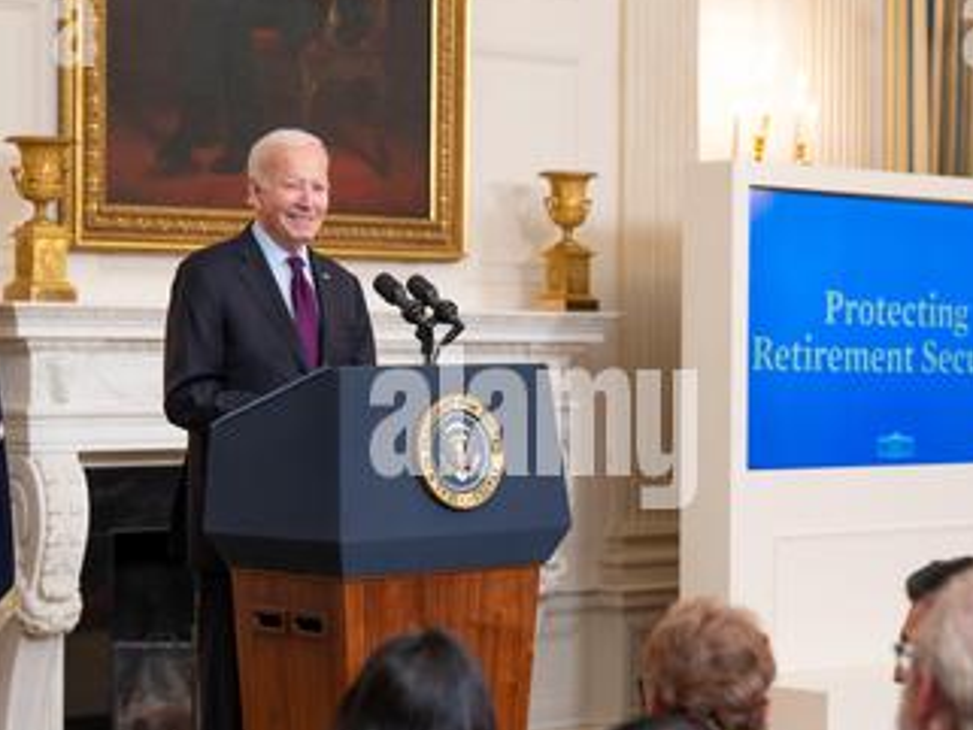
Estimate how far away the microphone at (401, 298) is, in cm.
475.4
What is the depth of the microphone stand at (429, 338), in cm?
479.7
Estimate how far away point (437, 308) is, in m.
4.799
